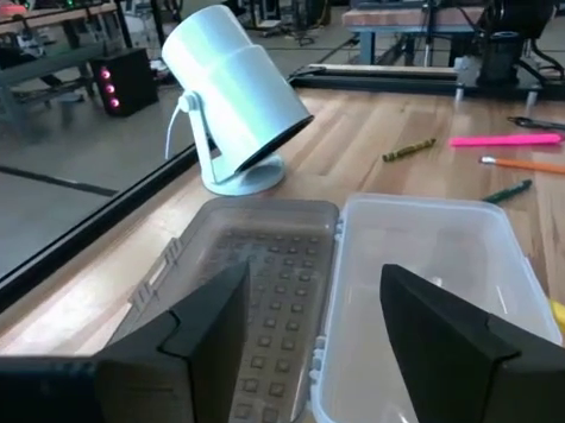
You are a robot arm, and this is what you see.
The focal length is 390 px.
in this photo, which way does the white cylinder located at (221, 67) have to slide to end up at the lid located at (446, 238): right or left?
Right
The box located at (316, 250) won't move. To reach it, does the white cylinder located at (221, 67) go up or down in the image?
Down
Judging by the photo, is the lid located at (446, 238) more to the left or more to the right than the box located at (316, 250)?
Right
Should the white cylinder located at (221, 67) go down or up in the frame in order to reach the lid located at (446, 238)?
Down
